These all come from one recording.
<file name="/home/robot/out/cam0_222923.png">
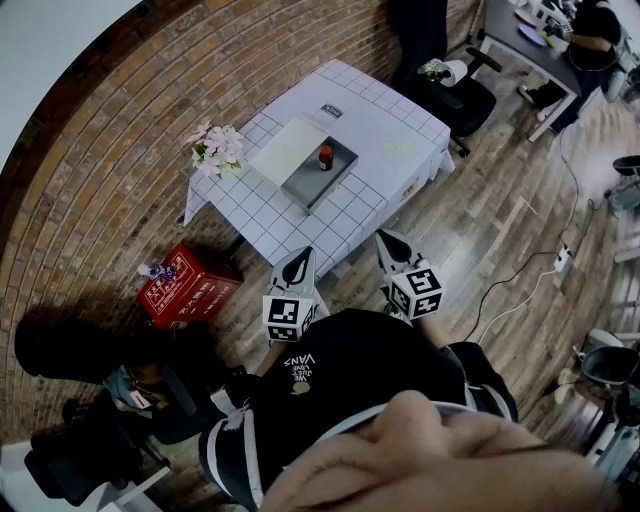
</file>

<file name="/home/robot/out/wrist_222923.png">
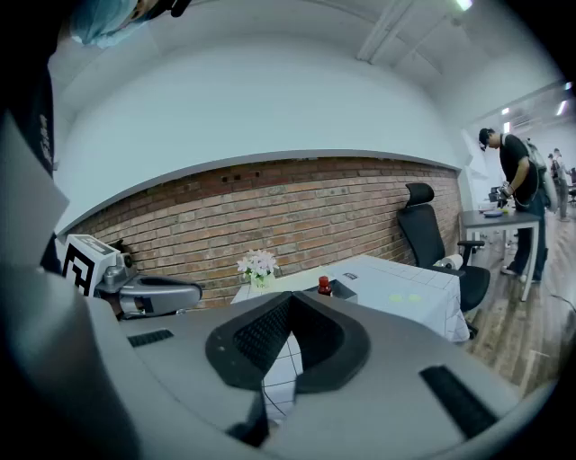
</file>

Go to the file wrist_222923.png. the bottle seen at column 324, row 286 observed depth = 398 millimeters.
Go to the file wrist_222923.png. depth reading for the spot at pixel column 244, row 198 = 759 millimeters.
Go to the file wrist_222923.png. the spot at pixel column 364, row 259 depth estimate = 773 millimeters.
